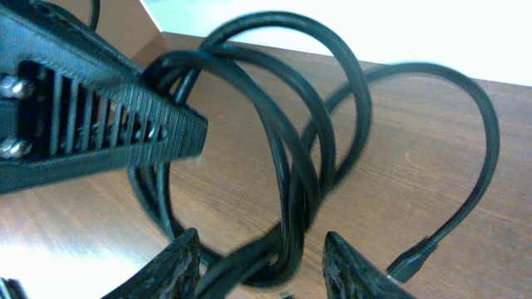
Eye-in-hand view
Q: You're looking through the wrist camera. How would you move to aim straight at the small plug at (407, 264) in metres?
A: It needs 0.182 m right and 0.205 m down.
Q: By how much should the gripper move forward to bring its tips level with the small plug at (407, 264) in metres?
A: Approx. 0.178 m.
